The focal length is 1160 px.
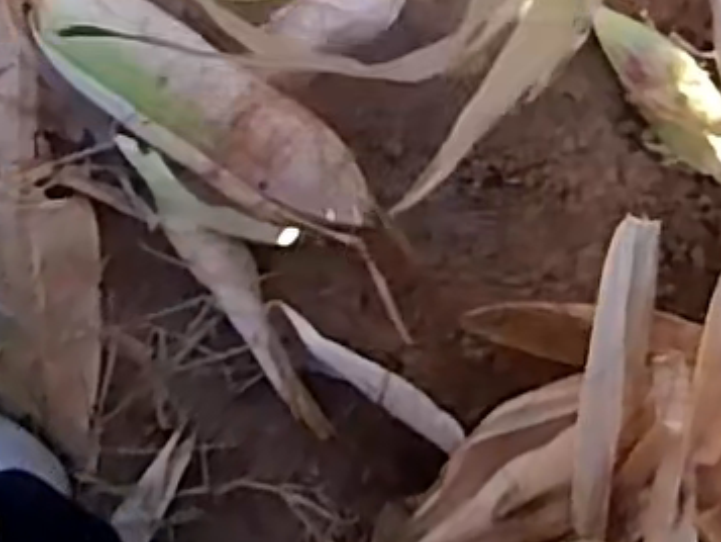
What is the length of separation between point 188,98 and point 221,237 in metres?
0.09

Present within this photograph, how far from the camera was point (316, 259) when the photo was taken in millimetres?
757

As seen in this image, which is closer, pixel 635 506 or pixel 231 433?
pixel 635 506

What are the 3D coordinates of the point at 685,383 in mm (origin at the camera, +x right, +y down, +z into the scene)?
(190, 66, 667)

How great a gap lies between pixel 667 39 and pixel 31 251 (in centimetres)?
43.2

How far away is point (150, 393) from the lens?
764 mm

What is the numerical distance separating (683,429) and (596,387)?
58 mm

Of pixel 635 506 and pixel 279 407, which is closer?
pixel 635 506

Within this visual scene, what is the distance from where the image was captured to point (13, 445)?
77.3 centimetres

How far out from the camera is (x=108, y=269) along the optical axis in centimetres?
75.8

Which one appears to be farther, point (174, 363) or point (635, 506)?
point (174, 363)

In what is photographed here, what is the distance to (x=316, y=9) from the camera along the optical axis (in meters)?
0.71

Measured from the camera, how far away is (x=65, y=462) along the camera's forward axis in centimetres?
78.5

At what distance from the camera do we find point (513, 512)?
27.77 inches

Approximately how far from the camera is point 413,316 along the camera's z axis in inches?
29.65

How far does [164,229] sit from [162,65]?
0.354ft

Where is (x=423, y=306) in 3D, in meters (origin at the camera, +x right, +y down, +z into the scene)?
(0.041, 0.023, 0.756)

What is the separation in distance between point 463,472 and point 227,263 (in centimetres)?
20.2

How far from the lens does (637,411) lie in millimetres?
681

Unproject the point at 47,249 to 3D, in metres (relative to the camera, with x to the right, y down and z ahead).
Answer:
(-0.199, -0.014, 0.759)

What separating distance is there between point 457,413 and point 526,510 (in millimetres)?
79
